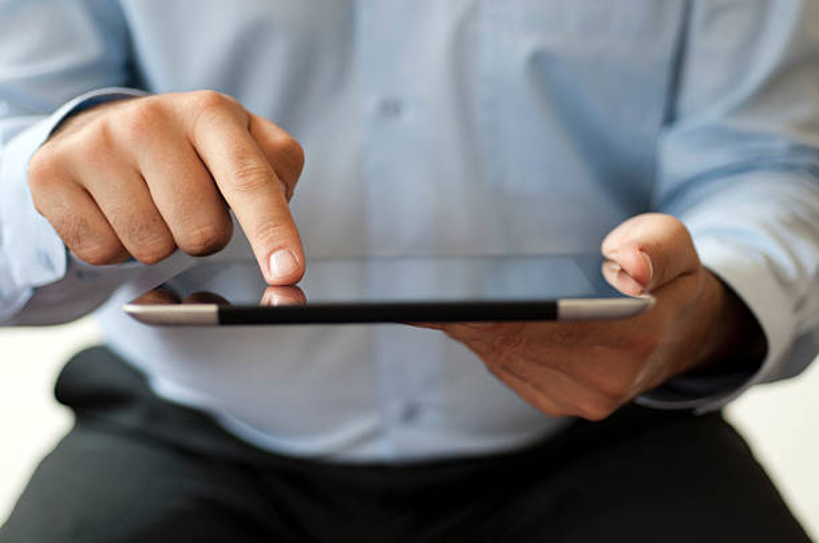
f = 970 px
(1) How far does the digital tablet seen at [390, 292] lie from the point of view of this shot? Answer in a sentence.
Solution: Seen from the camera, the digital tablet seen at [390, 292] lies at a depth of 14 inches.
